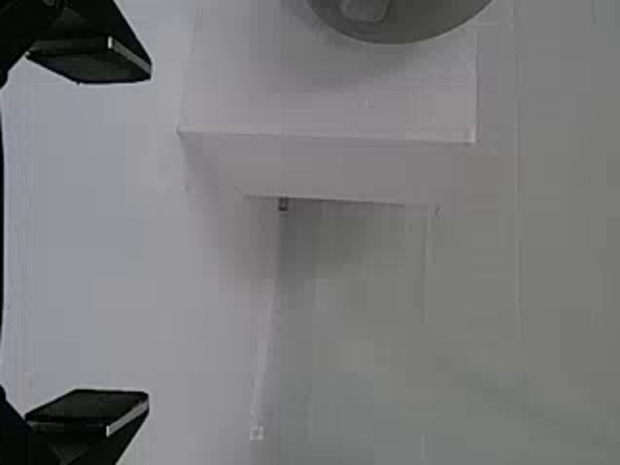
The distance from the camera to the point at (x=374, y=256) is 1081 mm.
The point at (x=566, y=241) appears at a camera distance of 1012 mm.
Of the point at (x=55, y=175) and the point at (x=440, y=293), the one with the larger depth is the point at (x=440, y=293).
